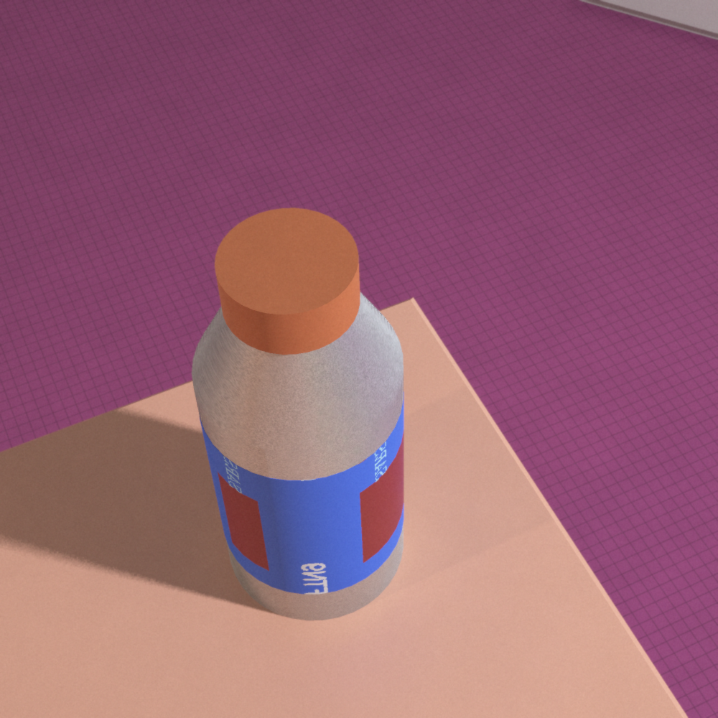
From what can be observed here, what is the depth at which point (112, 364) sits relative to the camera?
136.9cm

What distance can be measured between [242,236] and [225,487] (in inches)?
2.65

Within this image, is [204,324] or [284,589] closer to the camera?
[284,589]

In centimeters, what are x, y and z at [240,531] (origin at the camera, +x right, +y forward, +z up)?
(-2.9, 32.1, -4.3)

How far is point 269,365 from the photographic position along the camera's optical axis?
27.4 centimetres

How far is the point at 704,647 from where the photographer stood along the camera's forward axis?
3.780 feet

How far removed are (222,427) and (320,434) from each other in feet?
0.07

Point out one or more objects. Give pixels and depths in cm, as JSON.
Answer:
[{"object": "bottle", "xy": [302, 418], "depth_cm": 27.9}]

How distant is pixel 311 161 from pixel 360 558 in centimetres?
126.0

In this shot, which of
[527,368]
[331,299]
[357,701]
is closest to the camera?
[331,299]

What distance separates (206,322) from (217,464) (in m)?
1.11

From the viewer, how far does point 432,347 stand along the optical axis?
1.318ft

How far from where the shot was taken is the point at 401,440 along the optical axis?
12.28 inches

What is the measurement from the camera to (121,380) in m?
1.35

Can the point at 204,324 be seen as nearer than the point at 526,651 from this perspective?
No

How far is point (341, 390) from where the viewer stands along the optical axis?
0.915 feet

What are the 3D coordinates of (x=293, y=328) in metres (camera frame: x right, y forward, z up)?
(-0.013, 0.264, 0.006)

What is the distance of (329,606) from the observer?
340mm
